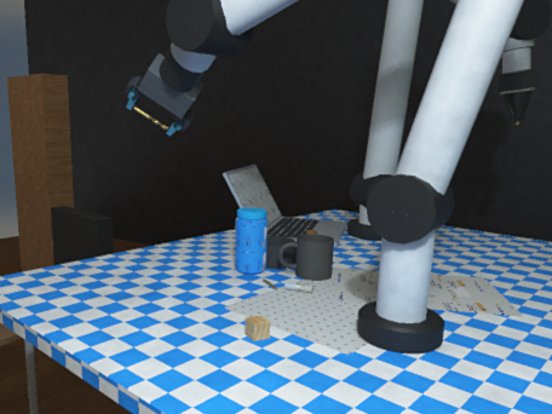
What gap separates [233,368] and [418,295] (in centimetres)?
26.5

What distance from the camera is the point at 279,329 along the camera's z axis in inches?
28.34

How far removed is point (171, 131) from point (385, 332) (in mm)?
522

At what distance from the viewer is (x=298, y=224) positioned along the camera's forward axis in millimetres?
1439

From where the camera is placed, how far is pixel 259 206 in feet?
4.571

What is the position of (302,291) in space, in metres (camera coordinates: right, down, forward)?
(0.046, 0.150, 0.886)

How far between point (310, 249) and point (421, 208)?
34.9 cm

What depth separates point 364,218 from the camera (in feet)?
4.460

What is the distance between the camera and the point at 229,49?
0.740 metres

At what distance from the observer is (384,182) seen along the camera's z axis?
65.3cm

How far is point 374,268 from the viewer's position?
1.068 meters

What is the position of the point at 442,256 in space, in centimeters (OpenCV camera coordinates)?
(38.7, 11.6, 119.5)

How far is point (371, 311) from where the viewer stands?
71.4 cm

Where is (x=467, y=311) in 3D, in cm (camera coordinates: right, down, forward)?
(31.2, 17.1, 83.3)

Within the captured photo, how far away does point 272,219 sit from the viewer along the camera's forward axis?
57.12 inches

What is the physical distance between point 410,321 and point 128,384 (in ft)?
1.231

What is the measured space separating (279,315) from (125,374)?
0.279 meters
